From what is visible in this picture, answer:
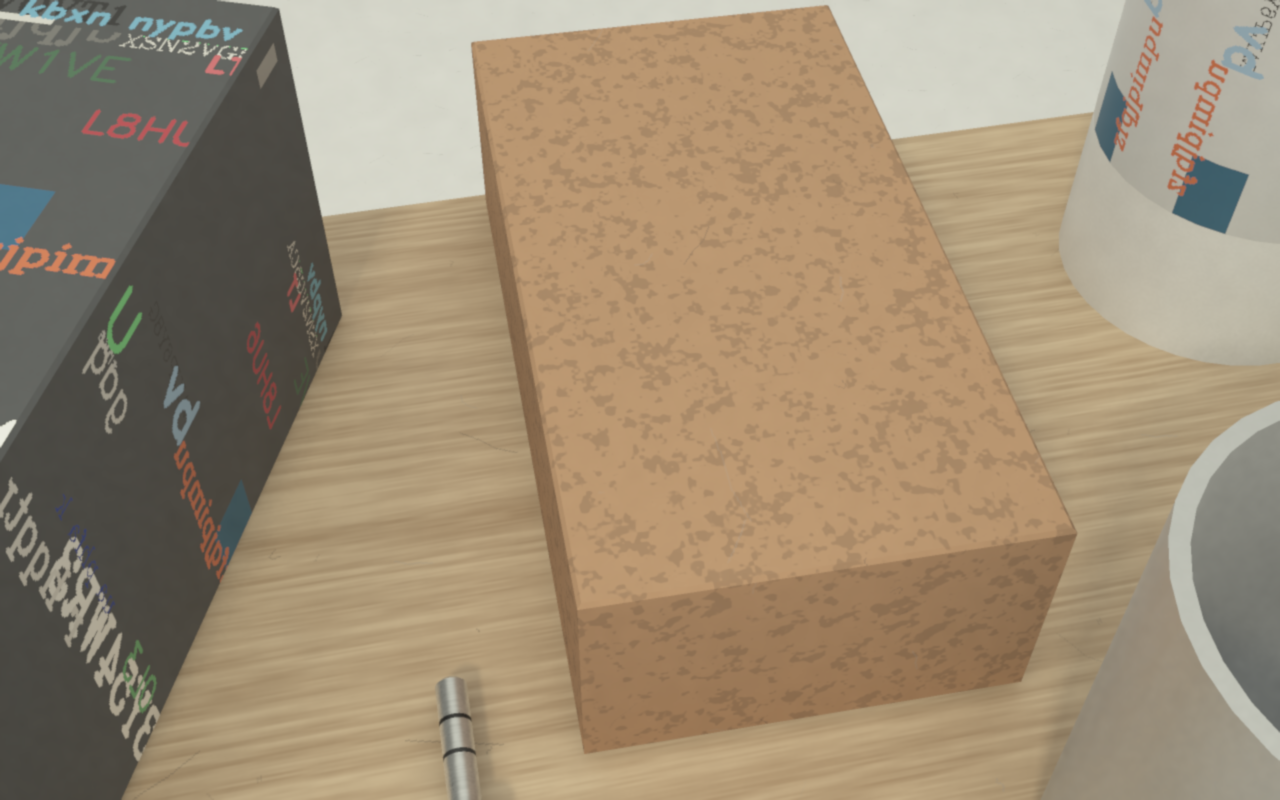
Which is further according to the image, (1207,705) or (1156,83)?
(1156,83)

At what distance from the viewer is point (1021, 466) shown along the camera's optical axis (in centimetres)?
27.4

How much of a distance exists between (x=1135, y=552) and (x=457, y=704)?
0.497 feet

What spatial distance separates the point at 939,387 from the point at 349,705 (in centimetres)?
13.4

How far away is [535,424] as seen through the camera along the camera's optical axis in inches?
12.04

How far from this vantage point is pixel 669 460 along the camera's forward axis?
275 mm

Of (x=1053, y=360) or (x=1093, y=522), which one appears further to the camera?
(x=1053, y=360)

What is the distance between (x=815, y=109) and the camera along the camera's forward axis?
13.57 inches

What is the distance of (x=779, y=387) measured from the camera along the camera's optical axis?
287mm

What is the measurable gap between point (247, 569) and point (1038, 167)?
0.239 meters

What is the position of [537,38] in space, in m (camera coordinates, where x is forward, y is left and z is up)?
(0.363, 0.025, 0.088)

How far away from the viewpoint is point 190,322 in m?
0.285

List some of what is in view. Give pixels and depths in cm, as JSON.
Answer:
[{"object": "box", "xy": [751, 385], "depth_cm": 28.7}]

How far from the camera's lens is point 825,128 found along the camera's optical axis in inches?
13.39

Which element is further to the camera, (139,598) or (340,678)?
(340,678)

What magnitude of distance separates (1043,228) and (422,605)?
0.196 metres

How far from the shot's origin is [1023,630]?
28.8cm

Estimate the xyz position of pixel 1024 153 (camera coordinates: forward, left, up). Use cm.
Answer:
(41.7, -10.8, 6.9)
